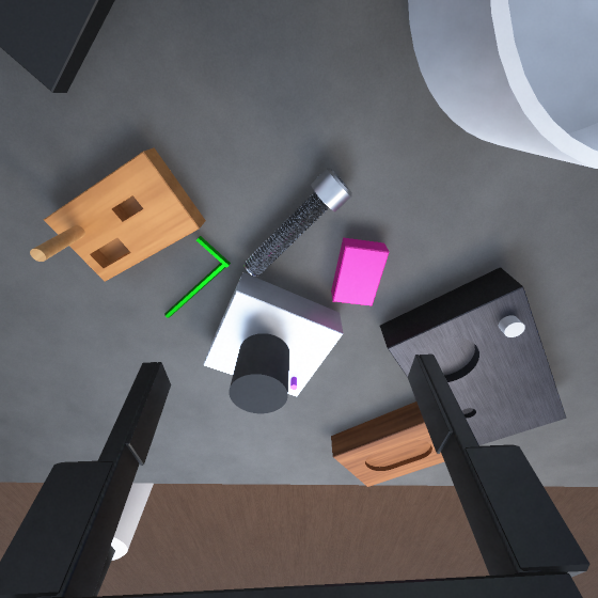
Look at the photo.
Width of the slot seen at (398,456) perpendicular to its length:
3.1cm
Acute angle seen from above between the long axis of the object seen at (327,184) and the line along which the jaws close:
45 degrees
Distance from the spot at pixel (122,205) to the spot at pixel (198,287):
6.0cm
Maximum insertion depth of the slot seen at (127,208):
0.8cm
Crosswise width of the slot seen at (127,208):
0.8cm
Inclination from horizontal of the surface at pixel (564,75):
0 degrees
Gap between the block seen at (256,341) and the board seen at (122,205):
3.7cm
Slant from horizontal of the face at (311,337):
0 degrees
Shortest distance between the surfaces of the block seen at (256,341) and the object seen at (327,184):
0.7cm
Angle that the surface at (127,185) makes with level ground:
0 degrees
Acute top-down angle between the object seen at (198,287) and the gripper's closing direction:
41 degrees
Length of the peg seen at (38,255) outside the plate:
3.0cm
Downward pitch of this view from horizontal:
57 degrees
